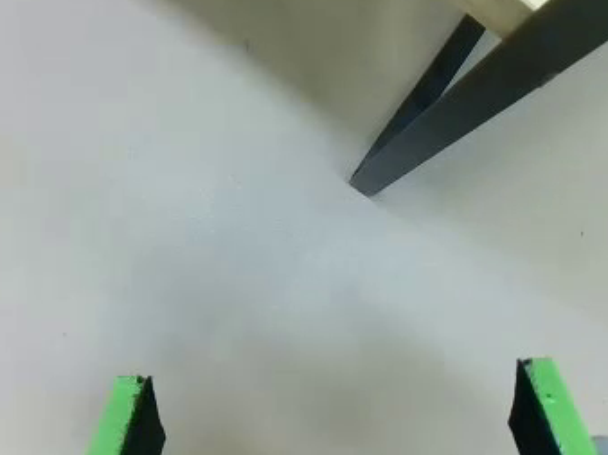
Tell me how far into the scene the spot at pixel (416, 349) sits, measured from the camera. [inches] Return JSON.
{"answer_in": 10.1}
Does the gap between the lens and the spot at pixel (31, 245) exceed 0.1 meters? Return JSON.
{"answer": true}
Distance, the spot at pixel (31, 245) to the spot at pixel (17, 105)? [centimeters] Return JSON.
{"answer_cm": 5.9}
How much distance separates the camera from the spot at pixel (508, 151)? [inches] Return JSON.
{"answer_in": 10.6}
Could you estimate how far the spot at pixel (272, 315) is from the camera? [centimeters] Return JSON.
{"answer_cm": 25.2}
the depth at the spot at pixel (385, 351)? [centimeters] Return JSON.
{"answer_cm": 25.6}
